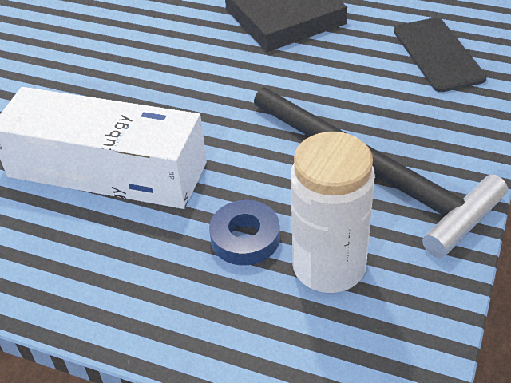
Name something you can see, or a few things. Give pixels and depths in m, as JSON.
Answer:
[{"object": "box", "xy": [102, 146], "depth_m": 0.764}, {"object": "phone", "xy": [439, 55], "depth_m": 0.947}]

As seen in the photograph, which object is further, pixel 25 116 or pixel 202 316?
pixel 25 116

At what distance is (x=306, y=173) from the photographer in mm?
616

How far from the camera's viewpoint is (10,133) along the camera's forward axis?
30.96 inches

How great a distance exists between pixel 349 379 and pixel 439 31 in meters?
0.521

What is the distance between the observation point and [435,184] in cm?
77.1

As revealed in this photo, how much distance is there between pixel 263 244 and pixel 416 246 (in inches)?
6.00

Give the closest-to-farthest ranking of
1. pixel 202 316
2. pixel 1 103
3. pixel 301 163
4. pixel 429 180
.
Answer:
pixel 301 163 → pixel 202 316 → pixel 429 180 → pixel 1 103

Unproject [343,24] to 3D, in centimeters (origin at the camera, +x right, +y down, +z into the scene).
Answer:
(11.8, -22.4, 101.4)

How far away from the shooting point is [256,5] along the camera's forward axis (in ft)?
3.307

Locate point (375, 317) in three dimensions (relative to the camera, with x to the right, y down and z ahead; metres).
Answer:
(0.110, 0.116, 0.692)

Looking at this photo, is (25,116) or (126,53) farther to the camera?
(126,53)

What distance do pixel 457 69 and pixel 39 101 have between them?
1.627ft

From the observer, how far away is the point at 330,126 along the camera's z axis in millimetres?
839

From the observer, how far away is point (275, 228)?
29.43 inches

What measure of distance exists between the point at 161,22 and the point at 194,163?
1.050ft

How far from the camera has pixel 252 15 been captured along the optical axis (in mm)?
993

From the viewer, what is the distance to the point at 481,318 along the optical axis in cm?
68.6
